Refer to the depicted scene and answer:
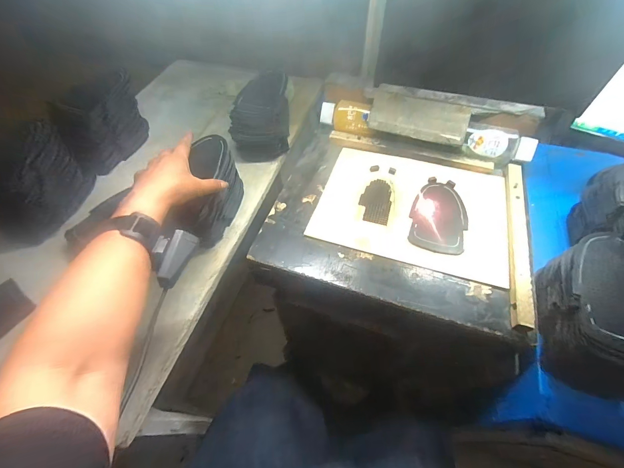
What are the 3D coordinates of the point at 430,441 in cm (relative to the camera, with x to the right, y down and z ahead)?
(21.9, 38.4, 54.7)

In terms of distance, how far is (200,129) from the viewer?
0.778 m

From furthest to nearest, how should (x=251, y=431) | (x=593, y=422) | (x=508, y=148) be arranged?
(x=508, y=148), (x=251, y=431), (x=593, y=422)

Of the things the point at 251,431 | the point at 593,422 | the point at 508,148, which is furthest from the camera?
the point at 508,148

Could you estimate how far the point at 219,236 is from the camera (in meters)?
0.549

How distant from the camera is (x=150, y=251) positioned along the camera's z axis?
0.347 meters

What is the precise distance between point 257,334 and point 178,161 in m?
0.922

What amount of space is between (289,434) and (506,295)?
44.1 cm

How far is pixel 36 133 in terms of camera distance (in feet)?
1.777

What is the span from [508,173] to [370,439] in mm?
573

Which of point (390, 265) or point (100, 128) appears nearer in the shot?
point (390, 265)

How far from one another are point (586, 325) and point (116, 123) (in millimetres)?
905

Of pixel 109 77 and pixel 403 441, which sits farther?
pixel 109 77

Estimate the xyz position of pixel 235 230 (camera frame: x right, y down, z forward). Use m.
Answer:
(-0.148, -0.007, 0.572)

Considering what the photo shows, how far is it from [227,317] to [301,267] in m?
0.780

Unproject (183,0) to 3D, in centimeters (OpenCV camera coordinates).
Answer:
(-33.3, -60.5, 76.5)

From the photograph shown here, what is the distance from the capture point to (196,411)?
1.025 metres

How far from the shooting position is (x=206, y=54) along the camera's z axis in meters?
0.845

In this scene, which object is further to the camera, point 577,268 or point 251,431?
point 251,431

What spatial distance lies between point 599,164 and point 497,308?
44.7 cm

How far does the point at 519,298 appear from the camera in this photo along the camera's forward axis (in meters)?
0.427

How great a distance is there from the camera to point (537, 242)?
1.869 ft

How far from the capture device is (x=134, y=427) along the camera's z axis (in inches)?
15.49
